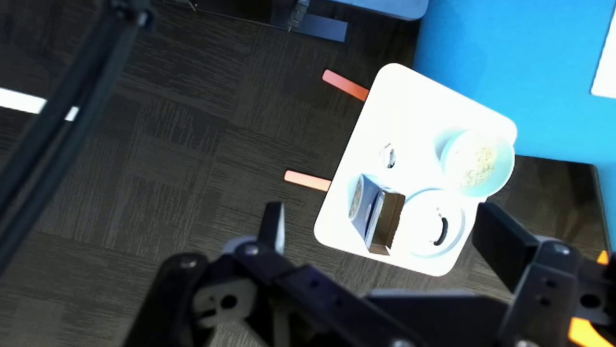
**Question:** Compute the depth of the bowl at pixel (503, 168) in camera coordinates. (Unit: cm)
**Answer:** 73.5

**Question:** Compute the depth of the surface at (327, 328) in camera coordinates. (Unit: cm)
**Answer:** 7.8

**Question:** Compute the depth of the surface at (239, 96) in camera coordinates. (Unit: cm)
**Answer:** 128.1

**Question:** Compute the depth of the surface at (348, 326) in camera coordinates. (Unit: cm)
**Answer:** 7.5

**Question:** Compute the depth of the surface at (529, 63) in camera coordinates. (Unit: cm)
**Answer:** 93.4

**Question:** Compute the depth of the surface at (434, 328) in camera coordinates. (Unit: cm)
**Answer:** 8.4

